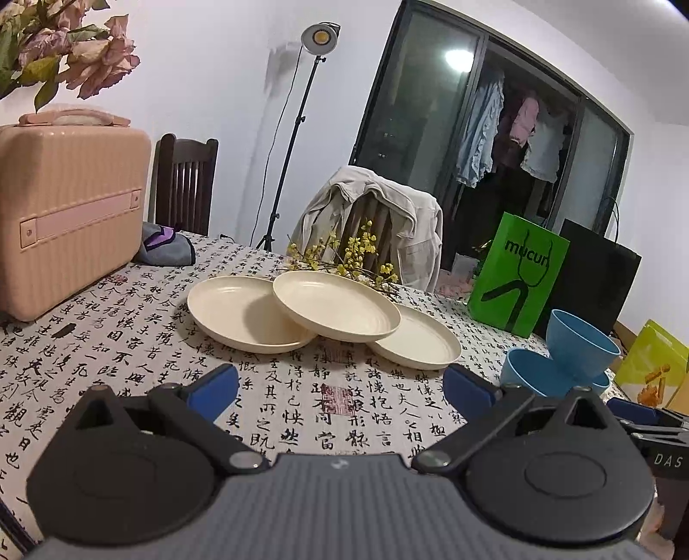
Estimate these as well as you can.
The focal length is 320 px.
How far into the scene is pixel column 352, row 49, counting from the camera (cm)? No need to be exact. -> 161 centimeters
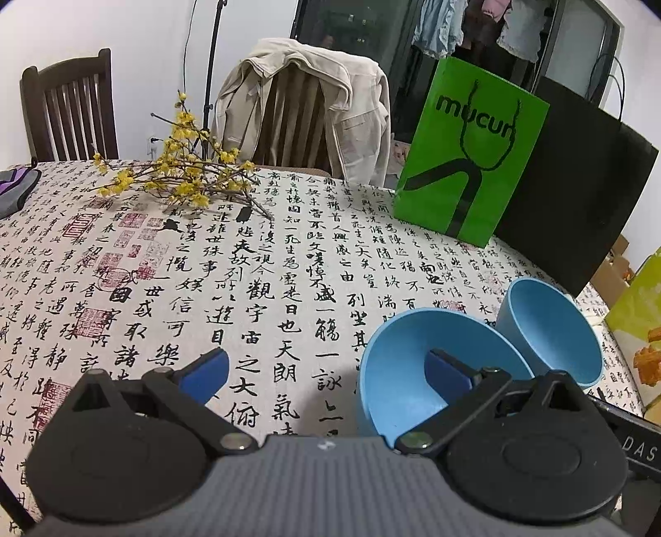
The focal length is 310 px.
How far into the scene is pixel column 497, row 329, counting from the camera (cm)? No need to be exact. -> 28 centimeters
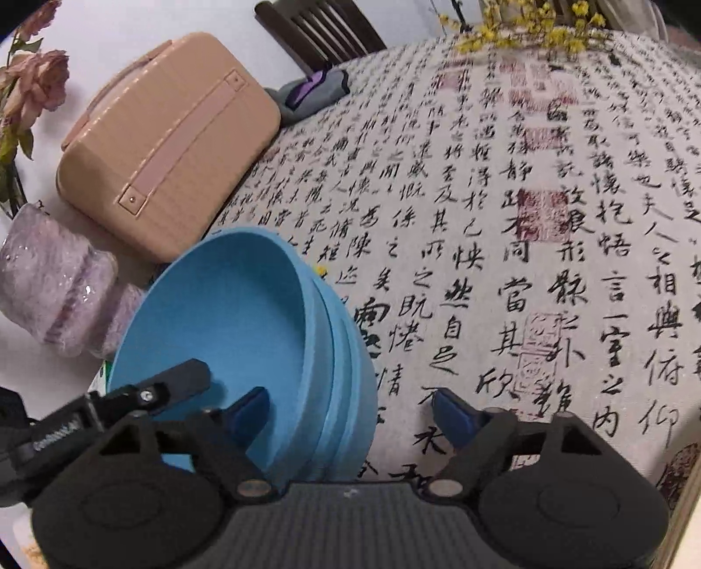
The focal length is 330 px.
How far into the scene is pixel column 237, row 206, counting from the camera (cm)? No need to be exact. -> 41 centimeters
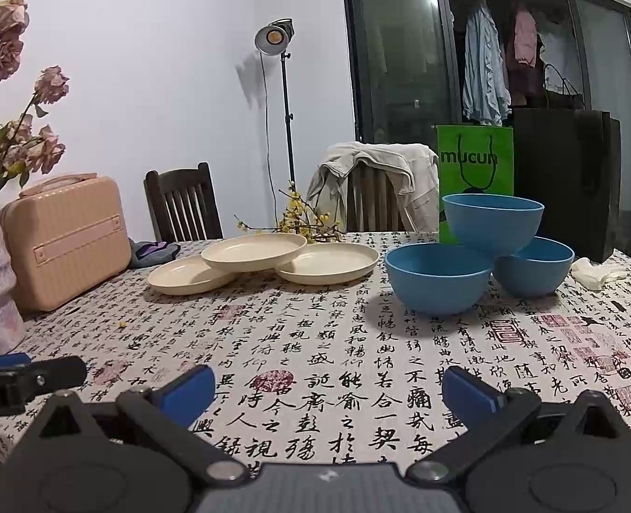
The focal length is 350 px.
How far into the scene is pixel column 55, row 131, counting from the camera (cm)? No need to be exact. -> 69 centimeters
